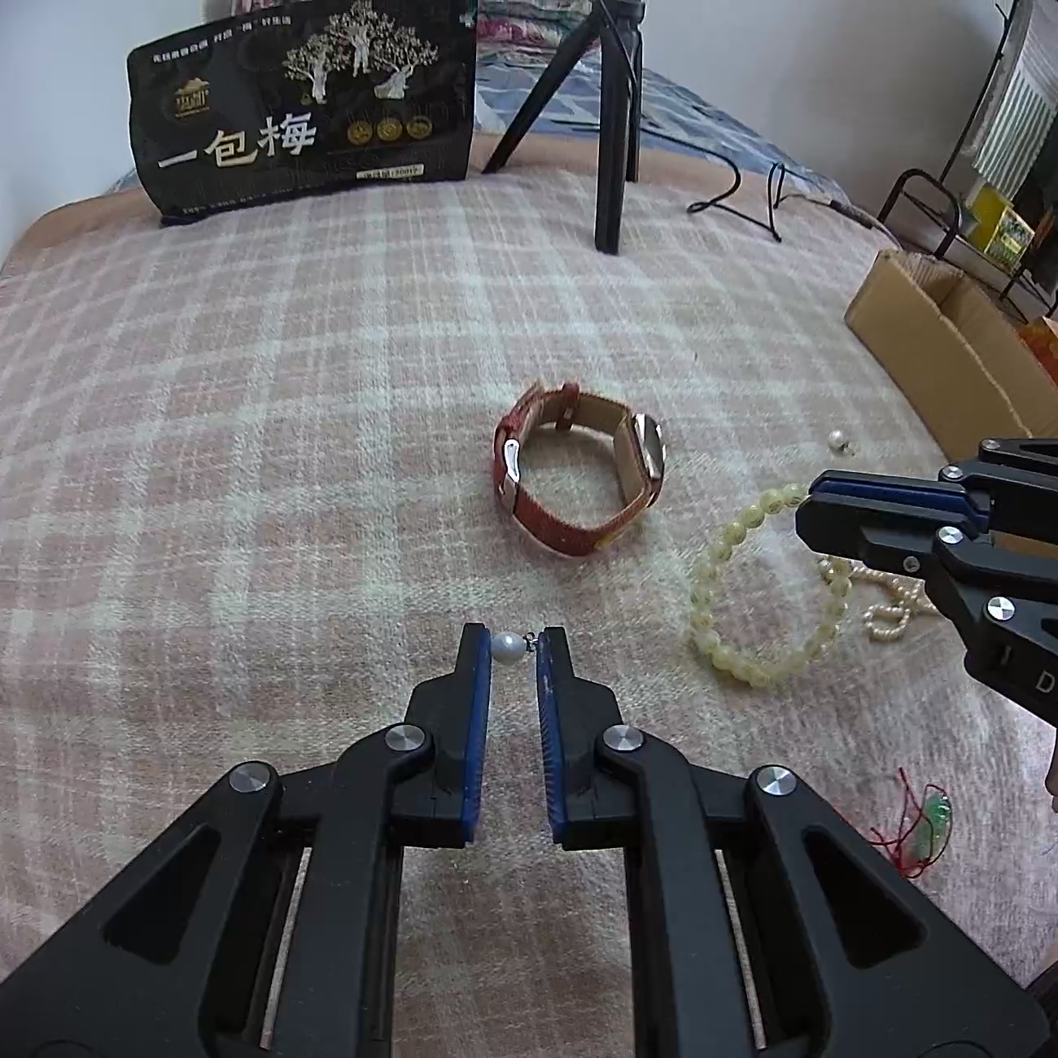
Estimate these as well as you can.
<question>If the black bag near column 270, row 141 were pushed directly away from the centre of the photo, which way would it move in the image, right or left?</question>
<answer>left</answer>
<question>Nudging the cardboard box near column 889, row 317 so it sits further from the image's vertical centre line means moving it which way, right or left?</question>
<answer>right</answer>
